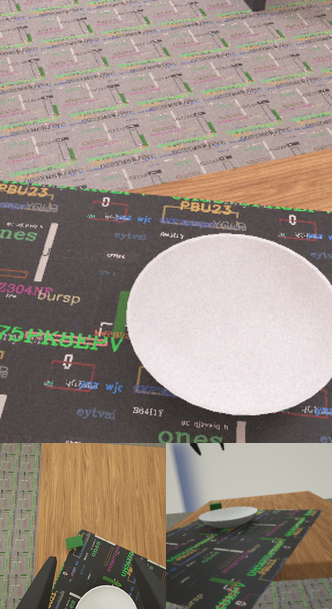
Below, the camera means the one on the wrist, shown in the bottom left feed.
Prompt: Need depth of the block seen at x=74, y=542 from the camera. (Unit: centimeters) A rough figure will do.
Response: 28 cm.

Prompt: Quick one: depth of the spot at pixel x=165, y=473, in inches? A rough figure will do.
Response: 14 in.

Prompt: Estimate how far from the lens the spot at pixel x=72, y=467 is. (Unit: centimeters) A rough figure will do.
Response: 35 cm.

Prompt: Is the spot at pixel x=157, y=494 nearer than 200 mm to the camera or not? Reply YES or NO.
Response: NO.

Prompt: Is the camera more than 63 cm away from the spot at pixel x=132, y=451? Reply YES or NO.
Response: NO.

